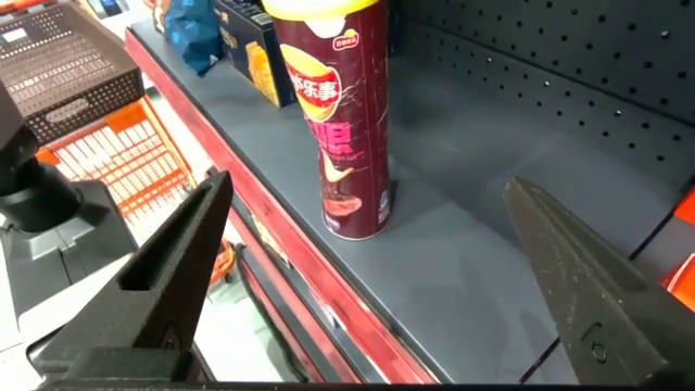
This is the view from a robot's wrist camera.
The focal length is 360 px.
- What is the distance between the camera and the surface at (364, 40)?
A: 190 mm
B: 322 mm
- A
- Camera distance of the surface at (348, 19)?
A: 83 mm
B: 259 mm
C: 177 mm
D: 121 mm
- C
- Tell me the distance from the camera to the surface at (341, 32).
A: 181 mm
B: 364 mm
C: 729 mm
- A
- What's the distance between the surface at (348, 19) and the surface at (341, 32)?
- 7 mm
